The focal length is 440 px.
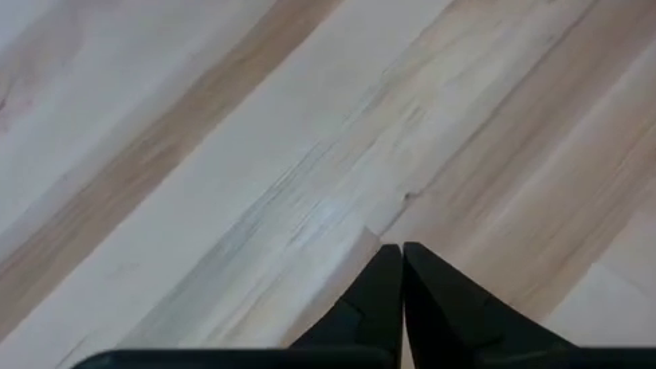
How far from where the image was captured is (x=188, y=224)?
0.716ft

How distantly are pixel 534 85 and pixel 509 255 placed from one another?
0.277 feet

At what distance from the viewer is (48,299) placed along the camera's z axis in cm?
22.1

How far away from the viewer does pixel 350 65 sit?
0.736ft

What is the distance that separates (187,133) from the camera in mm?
231

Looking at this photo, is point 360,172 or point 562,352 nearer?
point 562,352

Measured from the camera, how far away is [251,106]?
0.228 m

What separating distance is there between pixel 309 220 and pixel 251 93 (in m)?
0.075

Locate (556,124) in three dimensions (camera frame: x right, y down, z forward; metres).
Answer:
(0.108, -0.029, 0.199)

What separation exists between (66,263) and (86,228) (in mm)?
19

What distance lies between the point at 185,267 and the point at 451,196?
131 mm

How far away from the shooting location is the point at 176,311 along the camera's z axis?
0.209 metres

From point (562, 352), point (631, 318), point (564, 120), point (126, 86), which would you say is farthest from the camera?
point (126, 86)

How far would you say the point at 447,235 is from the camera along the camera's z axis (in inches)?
7.69

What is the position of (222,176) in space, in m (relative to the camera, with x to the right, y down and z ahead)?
(-0.052, -0.004, 0.222)

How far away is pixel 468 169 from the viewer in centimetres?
20.1

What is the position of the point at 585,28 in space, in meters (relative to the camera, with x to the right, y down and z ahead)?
(0.129, -0.078, 0.207)

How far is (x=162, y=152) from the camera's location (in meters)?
0.230

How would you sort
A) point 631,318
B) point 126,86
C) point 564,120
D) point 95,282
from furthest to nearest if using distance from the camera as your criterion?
point 126,86, point 95,282, point 564,120, point 631,318

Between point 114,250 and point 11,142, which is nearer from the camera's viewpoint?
point 114,250

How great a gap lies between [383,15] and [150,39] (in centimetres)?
12.9

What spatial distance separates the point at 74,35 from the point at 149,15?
1.79 inches

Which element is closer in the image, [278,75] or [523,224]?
[523,224]
